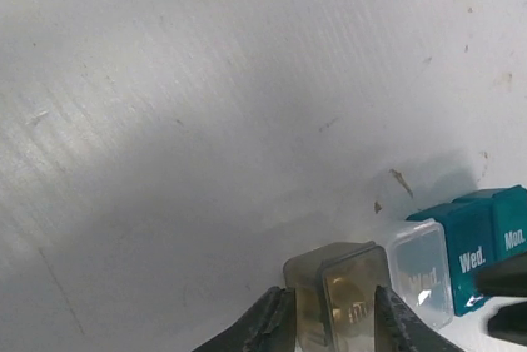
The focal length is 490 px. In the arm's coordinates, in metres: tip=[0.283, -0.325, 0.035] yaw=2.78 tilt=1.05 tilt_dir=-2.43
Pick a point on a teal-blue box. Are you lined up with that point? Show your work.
Teal-blue box: pixel (467, 226)
Where the gripper would land, going straight down: (333, 297)
Gap right in the picture ≈ 0.058 m
Gap up in the picture ≈ 0.022 m
Picture right, in the arm's axes = (cos(yaw), sin(yaw)) = (cos(2.78), sin(2.78)) = (-0.935, 0.354)
Picture up, in the arm's axes = (-sin(yaw), cos(yaw)) = (-0.354, -0.935)
Move = gap right * picture right + gap up * picture up = 0.058 * (-0.935, 0.354) + 0.022 * (-0.354, -0.935) = (-0.062, 0.000) m
New position = tip + move = (0.283, -0.325) + (-0.062, 0.000) = (0.221, -0.325) m
Length of the move = sqrt((-0.062)^2 + 0.000^2) = 0.062 m
Lined up (within 0.02 m)? 0.062 >= 0.02, so no
